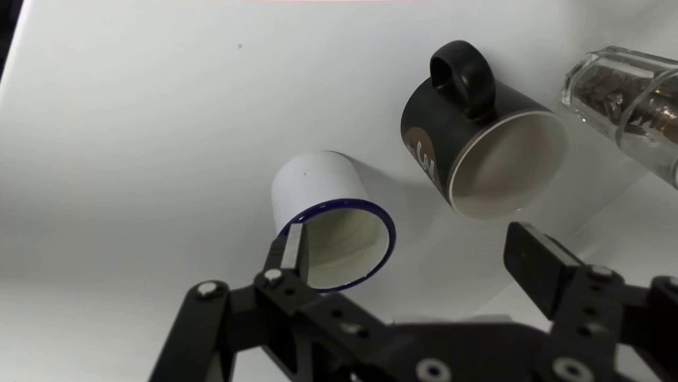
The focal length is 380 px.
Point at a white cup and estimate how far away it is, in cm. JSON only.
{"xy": [319, 194], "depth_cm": 25.4}
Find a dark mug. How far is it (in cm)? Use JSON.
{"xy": [485, 138], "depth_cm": 23.3}
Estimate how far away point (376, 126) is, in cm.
31.1
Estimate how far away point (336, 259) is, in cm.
28.1
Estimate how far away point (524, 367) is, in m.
0.084
